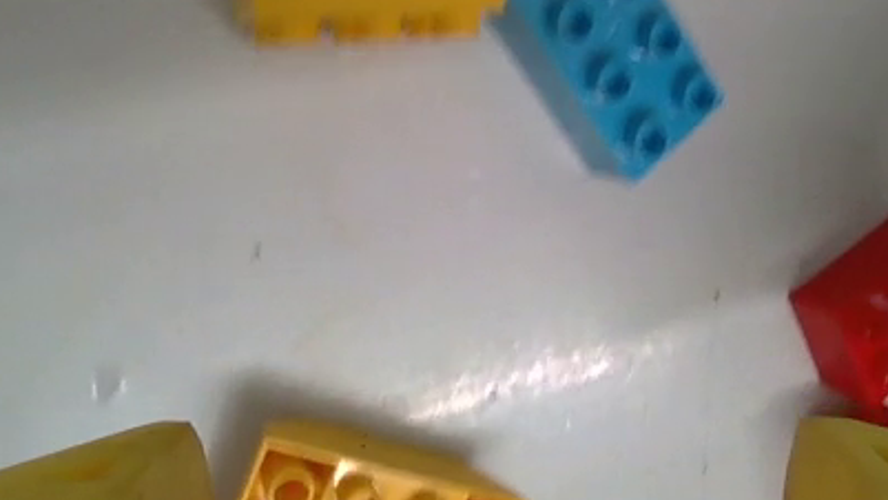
Sweeping upward from the bottom border of the picture, would the red bricks located at (884,306) be reached after the blue brick located at (612,56)? no
Which side of the frame, left or right, would you cut away to lose the red bricks located at (884,306) while keeping the blue brick located at (612,56)? right
To switch this shot from landscape to portrait, suppose you rotate it a quarter turn to the left, counterclockwise. Would the blue brick located at (612,56) then sit above or below the red bricks located at (884,306)? below
